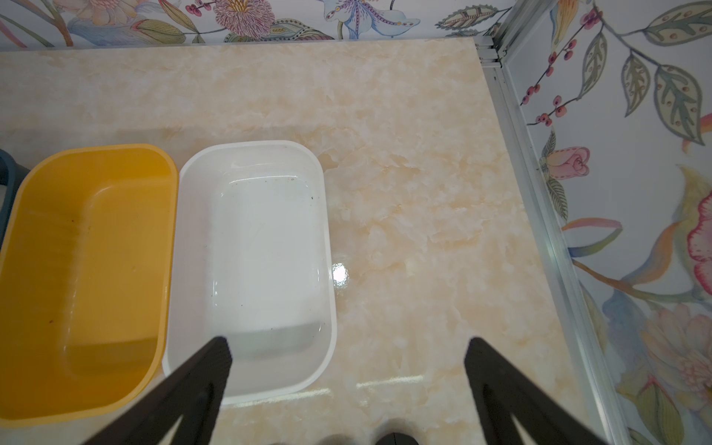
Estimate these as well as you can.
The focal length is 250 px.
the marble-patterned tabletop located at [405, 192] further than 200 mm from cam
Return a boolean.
true
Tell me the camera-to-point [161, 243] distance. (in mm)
313
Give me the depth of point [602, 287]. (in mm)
355
